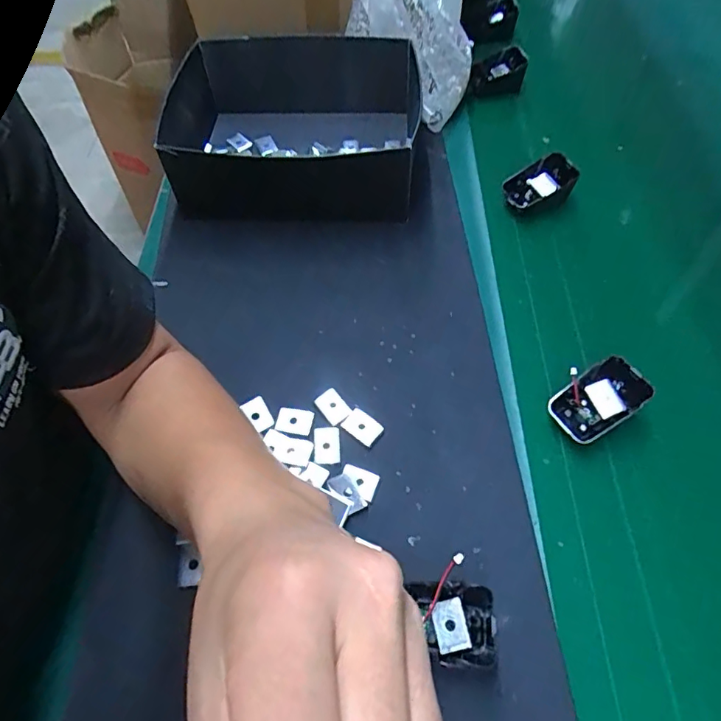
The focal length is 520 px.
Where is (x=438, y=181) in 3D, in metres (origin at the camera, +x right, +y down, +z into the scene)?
(0.084, -0.192, 0.562)

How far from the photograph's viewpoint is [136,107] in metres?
1.100

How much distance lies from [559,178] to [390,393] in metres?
0.296

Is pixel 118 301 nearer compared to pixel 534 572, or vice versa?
pixel 118 301

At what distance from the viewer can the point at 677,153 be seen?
0.950 m

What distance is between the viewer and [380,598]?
5.19 inches

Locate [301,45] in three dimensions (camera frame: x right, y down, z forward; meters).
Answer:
(-0.071, -0.376, 0.623)

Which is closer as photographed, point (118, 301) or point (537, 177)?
point (118, 301)

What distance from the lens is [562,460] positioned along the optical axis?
0.401 m

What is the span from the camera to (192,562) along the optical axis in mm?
353

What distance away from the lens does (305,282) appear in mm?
493

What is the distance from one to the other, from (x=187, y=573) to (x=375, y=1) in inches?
24.18

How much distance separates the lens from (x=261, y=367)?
1.465 feet

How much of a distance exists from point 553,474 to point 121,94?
1.147m

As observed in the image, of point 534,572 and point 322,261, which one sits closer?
point 534,572

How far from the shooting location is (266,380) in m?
0.437

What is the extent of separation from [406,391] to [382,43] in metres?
0.407

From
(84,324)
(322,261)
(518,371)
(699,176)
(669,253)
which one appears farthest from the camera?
(669,253)

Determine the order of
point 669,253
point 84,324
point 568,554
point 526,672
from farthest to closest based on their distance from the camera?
point 669,253, point 568,554, point 526,672, point 84,324

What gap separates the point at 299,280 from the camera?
0.493 metres

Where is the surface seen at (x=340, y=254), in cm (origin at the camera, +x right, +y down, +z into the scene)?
(-1.9, -10.5, 51.7)

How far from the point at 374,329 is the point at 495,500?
17.3 cm

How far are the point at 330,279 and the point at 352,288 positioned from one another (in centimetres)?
2.3
